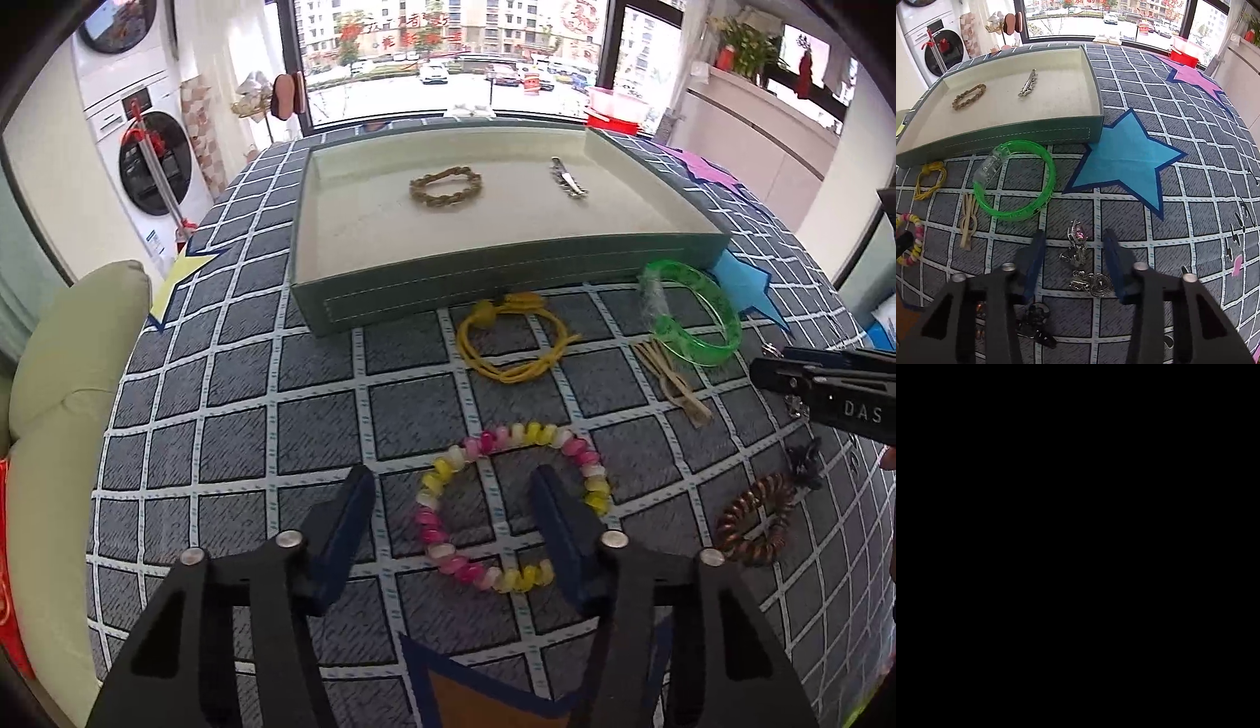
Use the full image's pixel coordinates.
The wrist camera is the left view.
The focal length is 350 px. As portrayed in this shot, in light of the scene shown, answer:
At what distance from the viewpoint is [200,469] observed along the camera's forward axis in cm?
12.4

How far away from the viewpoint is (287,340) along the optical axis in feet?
0.530

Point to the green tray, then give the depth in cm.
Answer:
(504, 283), 16.7 cm

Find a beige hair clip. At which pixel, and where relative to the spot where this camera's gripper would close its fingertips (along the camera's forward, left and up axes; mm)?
(675, 380), offset (15, -111, 35)

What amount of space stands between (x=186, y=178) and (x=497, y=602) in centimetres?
184.8

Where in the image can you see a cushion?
(65, 387)

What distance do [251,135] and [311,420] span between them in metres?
1.926

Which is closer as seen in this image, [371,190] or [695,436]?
[695,436]

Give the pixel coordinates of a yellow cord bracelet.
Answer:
(509, 342)

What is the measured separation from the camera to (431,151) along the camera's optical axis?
0.266m

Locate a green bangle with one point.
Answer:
(693, 314)

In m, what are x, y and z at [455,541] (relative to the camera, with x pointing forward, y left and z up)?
(0.114, -0.001, -0.056)

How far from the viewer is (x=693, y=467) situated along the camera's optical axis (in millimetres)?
124

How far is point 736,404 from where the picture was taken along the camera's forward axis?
14.1cm

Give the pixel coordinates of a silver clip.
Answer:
(569, 179)

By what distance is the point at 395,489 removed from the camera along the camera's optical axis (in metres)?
0.124

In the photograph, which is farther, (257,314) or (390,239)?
(390,239)

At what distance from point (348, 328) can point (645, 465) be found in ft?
0.493

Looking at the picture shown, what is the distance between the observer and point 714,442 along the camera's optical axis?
0.428 ft

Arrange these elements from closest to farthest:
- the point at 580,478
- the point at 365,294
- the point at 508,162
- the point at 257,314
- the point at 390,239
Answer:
the point at 580,478, the point at 365,294, the point at 257,314, the point at 390,239, the point at 508,162

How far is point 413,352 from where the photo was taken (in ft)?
0.513

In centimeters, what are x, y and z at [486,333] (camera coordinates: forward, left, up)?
(16.3, -1.7, 2.4)

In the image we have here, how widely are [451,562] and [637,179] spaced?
34.0cm
